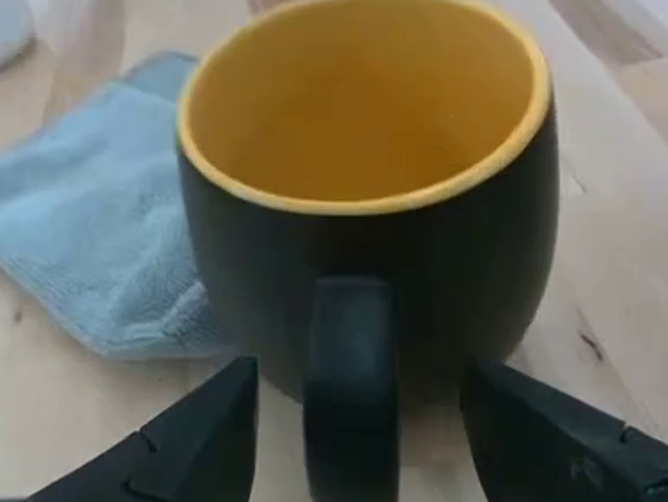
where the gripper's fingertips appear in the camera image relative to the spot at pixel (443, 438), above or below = above
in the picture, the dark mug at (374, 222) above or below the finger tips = above
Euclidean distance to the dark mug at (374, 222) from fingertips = 30mm
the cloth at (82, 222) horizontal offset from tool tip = 107mm left
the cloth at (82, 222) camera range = 248mm
